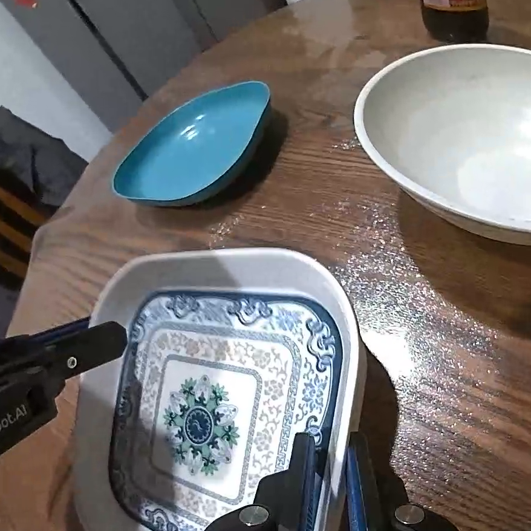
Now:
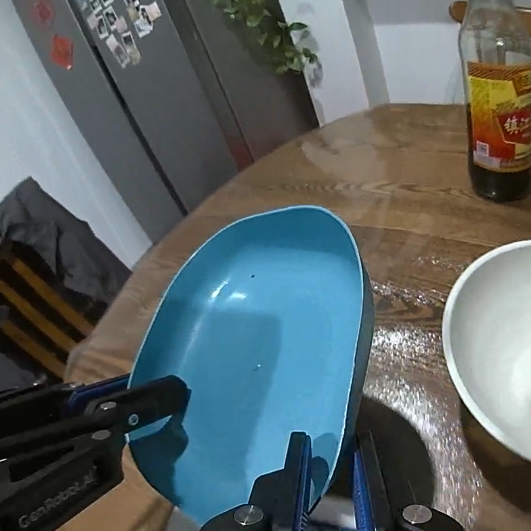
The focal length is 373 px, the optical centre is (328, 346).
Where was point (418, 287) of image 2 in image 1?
hidden
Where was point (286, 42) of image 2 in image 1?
out of view
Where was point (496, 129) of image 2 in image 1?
out of view
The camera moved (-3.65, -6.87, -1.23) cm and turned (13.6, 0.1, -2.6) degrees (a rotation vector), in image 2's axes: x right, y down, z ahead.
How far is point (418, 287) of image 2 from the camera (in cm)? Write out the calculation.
Same point in image 1: hidden, so can't triangulate
Depth by eye ≈ 27.3 cm
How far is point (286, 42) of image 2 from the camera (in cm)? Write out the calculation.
Same point in image 1: out of view, so can't triangulate
Depth by eye ≈ 94.4 cm
